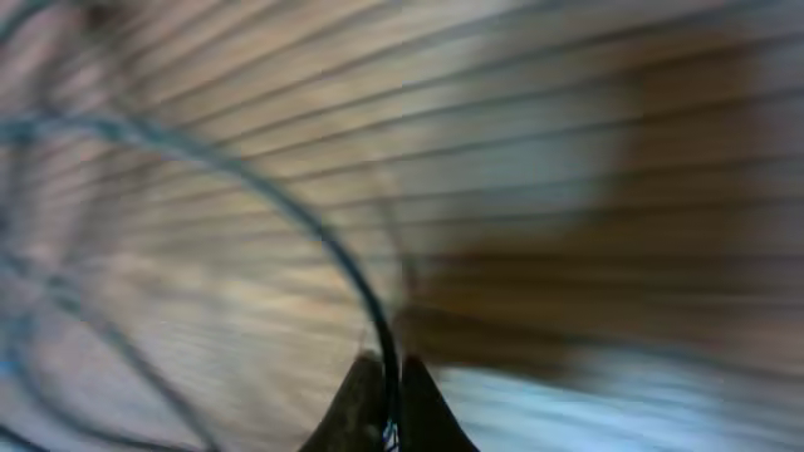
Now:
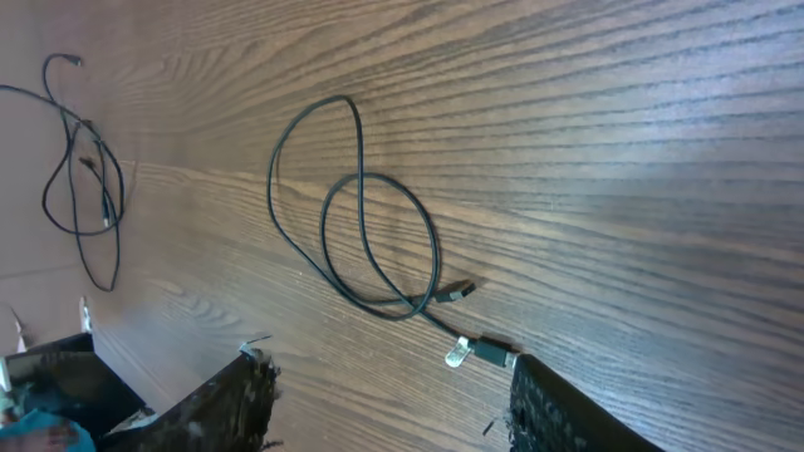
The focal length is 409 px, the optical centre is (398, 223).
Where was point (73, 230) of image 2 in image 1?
out of view
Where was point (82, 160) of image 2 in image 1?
out of view
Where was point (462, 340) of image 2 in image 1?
out of view
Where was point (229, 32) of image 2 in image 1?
out of view
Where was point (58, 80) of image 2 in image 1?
out of view
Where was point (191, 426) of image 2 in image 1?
on the gripper
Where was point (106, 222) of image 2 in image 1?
out of view
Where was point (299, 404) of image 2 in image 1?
out of view
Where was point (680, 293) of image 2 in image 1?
out of view
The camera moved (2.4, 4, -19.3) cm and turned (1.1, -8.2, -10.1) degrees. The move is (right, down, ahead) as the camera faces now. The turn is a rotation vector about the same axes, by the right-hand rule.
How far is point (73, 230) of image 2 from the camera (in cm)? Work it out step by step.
Match in image 1: out of view, so can't triangulate
Depth by eye: about 81.5 cm
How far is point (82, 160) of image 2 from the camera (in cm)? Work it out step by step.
Match in image 1: out of view, so can't triangulate
Depth by eye: about 69.9 cm
